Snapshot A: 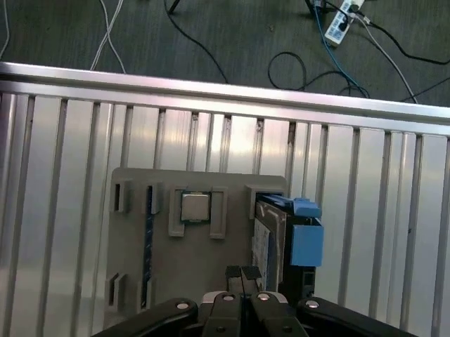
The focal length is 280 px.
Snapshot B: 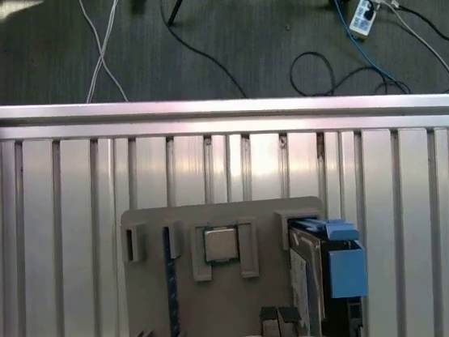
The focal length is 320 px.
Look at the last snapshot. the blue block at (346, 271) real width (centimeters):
2.1
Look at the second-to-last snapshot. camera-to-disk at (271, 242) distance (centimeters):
21.4
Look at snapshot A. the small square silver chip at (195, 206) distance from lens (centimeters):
31.9
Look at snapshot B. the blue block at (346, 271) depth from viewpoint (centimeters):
17.9
